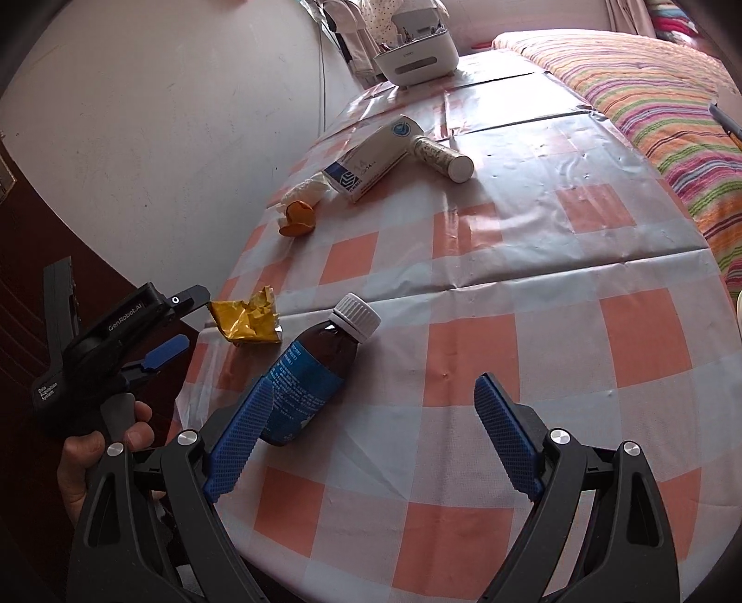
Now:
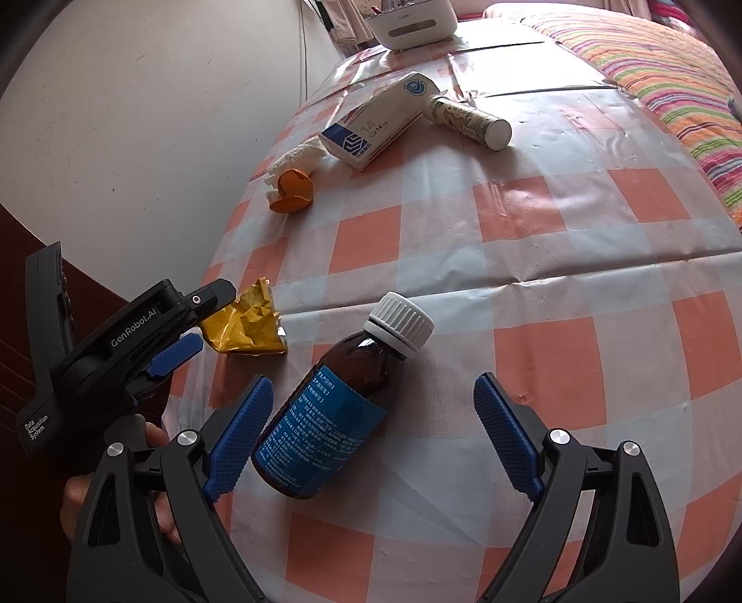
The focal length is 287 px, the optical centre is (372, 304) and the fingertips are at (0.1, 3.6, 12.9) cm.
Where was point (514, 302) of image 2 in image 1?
[449, 303]
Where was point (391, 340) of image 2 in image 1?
[347, 327]
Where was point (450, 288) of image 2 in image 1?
[402, 294]
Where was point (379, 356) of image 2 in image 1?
[336, 337]
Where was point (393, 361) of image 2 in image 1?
[347, 343]
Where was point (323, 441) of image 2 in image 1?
[290, 394]
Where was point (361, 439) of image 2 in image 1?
[319, 398]
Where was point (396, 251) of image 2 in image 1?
[368, 267]
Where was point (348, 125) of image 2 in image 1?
[344, 164]
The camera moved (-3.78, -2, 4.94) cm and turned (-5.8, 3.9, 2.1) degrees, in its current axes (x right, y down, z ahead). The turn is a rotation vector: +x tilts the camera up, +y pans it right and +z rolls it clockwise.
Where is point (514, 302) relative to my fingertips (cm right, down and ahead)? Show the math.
In image 1: (449, 303)
Lens distortion: too large to triangulate
Depth ≈ 13.9 cm
Right of the camera ≈ 7.6 cm
Down from the camera ≈ -0.1 cm
Offset = (right, down, depth) - fingertips = (7.6, -0.1, 13.9) - (0.1, 3.6, 12.9) = (7.5, -3.7, 1.0) cm
Would closing now pinch that exact spot? no
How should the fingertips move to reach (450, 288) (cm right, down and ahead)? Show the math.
In image 1: (402, 294)
Lens distortion: small
Without the rotation = (402, 294) rotated by (5.8, -3.9, -2.1) degrees = (382, 264)
Shift in x = 382 - 450 = -68 px
Pixels from centre = 382 - 372 = 10 px
Depth = (focal length * move right - pixels from centre * move ahead) / shift = (287 * (-3.78) - 10 * 4.94) / (-68) = (-1084.86 - 49.4) / (-68) = -1134.26 / (-68) = 16.7 cm
Right of the camera ≈ 4.7 cm
Down from the camera ≈ -1.0 cm
Offset = (right, down, depth) - fingertips = (4.7, -1.0, 16.7) - (0.1, 3.6, 12.9) = (4.6, -4.6, 3.8) cm
Would closing now pinch that exact spot? no
